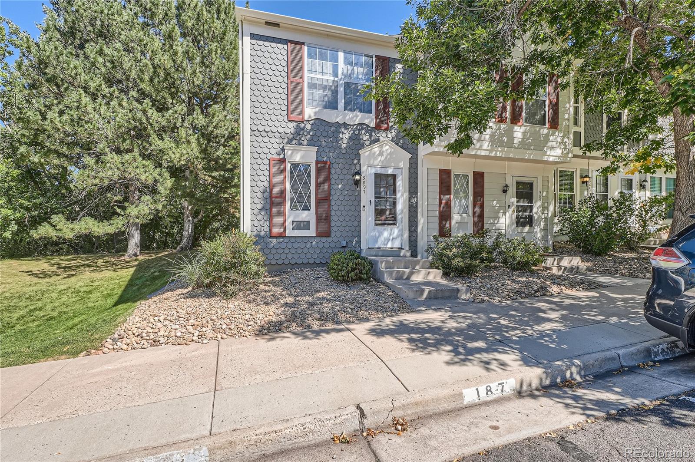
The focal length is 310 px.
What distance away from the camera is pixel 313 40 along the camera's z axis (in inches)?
317

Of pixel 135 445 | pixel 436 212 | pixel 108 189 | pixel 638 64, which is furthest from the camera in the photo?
pixel 108 189

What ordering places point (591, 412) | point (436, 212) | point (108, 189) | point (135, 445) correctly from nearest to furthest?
point (135, 445) < point (591, 412) < point (436, 212) < point (108, 189)

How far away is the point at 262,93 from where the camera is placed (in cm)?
775

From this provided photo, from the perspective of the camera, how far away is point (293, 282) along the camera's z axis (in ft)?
22.5

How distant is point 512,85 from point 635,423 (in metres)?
9.39

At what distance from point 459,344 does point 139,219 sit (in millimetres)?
11244

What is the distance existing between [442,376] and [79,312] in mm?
7877

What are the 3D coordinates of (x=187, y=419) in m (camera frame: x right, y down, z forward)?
(-1.30, 1.54, 2.52)

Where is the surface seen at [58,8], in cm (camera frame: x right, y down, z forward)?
(-1037, -798, 1110)

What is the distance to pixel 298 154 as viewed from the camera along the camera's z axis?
8.02 m

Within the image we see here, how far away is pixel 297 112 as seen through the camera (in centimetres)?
797

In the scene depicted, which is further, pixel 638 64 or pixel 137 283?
pixel 137 283

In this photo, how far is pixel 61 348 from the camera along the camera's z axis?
14.3 ft

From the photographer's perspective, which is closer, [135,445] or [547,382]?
[135,445]

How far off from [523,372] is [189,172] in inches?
470

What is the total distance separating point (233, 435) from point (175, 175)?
1257 centimetres

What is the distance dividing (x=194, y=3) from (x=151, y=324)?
38.0ft

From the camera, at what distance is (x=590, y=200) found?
1055 cm

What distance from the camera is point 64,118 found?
941 cm

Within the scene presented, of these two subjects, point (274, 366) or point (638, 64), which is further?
point (638, 64)

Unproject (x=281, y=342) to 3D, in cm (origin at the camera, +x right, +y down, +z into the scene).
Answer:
(-88, 148, 410)

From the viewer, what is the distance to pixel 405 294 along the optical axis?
596cm
